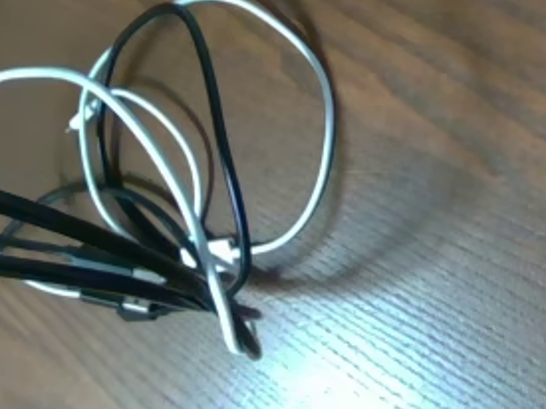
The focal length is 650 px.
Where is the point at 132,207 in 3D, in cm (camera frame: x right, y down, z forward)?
(-6.8, 0.1, 31.4)

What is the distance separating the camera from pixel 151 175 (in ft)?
1.01

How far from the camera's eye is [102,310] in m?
0.33

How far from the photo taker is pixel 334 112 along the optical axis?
26.3cm

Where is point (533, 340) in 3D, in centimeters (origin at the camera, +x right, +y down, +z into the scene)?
(9.2, 4.8, 22.8)

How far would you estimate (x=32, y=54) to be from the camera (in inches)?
13.65

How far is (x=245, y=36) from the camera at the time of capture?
283 millimetres

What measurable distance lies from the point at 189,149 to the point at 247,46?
5.4 centimetres

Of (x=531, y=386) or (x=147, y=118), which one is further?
(x=147, y=118)

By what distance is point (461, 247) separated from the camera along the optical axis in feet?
0.79

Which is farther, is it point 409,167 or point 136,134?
point 136,134

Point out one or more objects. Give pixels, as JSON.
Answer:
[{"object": "white cable", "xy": [330, 122]}]

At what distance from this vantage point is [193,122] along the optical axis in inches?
11.68

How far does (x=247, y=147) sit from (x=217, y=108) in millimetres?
24

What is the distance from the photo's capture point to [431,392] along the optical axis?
246 millimetres

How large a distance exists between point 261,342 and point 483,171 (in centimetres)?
11.8

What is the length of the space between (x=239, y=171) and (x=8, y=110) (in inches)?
6.04

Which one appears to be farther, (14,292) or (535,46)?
(14,292)
